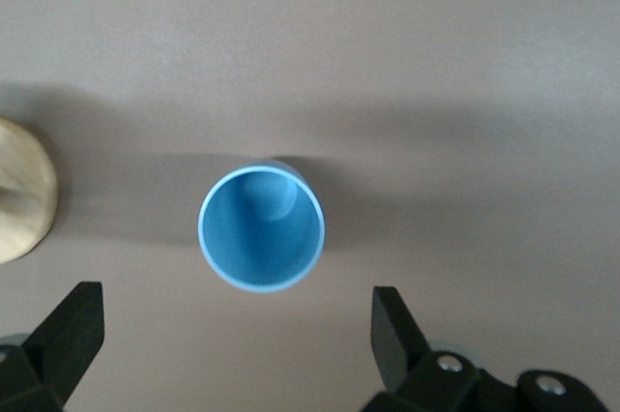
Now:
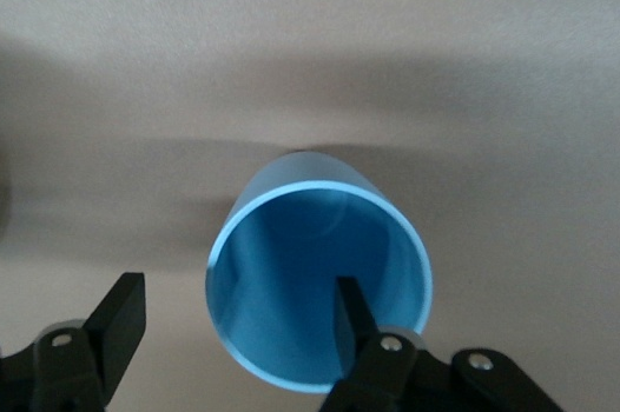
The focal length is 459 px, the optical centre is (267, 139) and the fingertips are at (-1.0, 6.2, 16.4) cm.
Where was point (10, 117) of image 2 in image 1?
[73, 139]
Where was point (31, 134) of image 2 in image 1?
[87, 151]
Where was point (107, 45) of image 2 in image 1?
[139, 92]
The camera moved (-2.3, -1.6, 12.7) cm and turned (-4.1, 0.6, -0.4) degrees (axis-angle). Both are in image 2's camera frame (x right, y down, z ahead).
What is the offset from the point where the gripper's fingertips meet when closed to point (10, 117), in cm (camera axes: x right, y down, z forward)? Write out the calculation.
In image 1: (73, 139)
Lens distortion: small
With the camera's turn undone = (73, 139) rotated by (4.1, -0.6, 0.4) degrees = (67, 105)
Shift in x = 67 - 10 = 57 px
Pixels from centre = 67 - 267 = -200 px
Depth = (focal length × move right - pixels from centre × move ahead) / shift = (459 × (-2.3) - (-200) × 12.7) / 57 = (-1055.7 - (-2540)) / 57 = 1484.3 / 57 = 26.0 cm
Right of the camera ≈ -14.8 cm
Down from the camera ≈ -1.3 cm
From the fingertips = (right, down, depth) - fingertips = (-14.8, -1.3, 26.0) - (-1.0, 6.2, 16.4) = (-13.8, -7.5, 9.6) cm
Between the fingers? no
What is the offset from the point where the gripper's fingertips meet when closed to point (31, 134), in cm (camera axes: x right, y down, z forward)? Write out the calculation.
In image 1: (87, 151)
Lens distortion: small
With the camera's turn undone = (87, 151) rotated by (4.1, -0.6, 0.4) degrees = (81, 117)
Shift in x = 81 - 31 = 50 px
Pixels from centre = 81 - 267 = -186 px
Depth = (focal length × move right - pixels from centre × move ahead) / shift = (459 × (-2.3) - (-186) × 12.7) / 50 = (-1055.7 - (-2362.2)) / 50 = 1306.5 / 50 = 26.1 cm
Right of the camera = (x - centre x) × depth / focal length = (31 - 267) × 26.1 / 459 = -13.4 cm
Down from the camera = (y - centre y) × depth / focal length = (134 - 139) × 26.1 / 459 = -0.3 cm
From the fingertips = (right, down, depth) - fingertips = (-13.4, -0.3, 26.1) - (-1.0, 6.2, 16.4) = (-12.4, -6.5, 9.7) cm
Between the fingers? no
